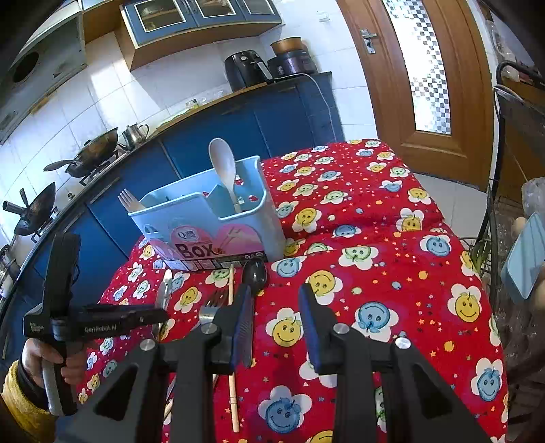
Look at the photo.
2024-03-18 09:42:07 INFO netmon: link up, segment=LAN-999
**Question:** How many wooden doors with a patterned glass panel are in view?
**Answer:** Just one

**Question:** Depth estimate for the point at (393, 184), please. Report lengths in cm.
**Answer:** about 25.9 cm

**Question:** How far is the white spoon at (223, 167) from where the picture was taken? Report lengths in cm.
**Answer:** about 22.5 cm

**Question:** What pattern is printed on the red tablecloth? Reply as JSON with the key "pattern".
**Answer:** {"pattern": "flowers with smiling faces"}

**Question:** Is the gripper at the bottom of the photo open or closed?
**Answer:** The gripper is open.

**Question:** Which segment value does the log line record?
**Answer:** LAN-999

